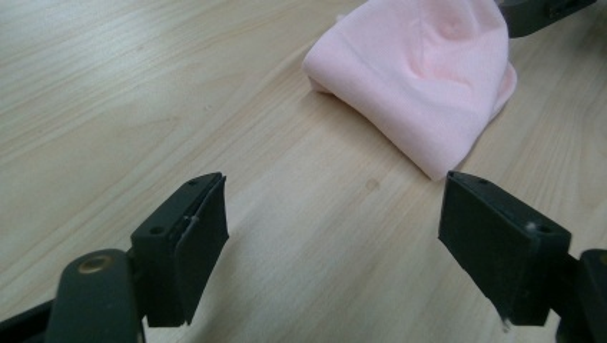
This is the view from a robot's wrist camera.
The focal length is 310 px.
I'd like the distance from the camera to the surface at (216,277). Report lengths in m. roughly 0.113 m
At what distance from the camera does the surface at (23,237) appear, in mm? roughly 112 mm
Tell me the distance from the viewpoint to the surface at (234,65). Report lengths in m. roughly 0.165 m
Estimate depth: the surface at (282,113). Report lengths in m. roughly 0.153 m
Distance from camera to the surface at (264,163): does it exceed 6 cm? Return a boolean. true
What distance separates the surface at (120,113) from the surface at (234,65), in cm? roughly 6.0 cm
